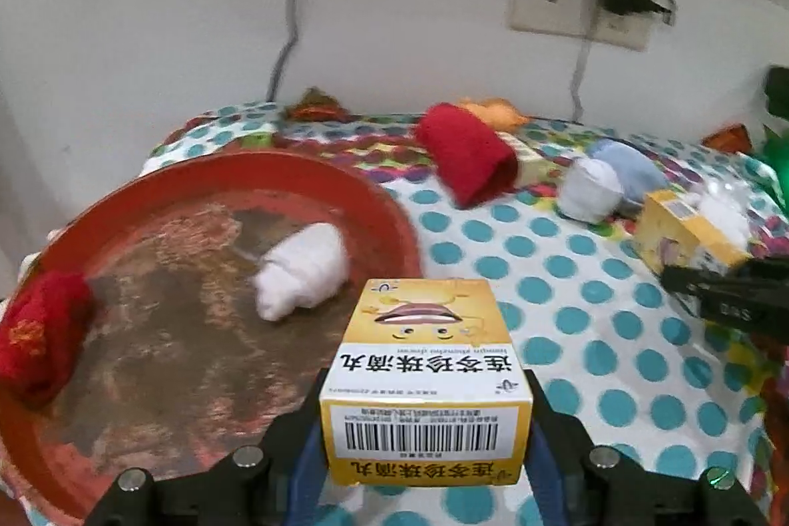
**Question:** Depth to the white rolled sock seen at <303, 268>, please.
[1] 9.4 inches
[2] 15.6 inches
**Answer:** [1]

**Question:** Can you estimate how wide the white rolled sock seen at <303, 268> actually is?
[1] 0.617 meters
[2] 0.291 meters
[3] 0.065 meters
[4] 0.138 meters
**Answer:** [3]

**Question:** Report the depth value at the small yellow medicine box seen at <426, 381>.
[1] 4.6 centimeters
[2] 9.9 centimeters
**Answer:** [2]

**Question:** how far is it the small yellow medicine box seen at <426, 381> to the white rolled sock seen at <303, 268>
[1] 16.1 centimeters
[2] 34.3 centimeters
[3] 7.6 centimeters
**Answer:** [1]

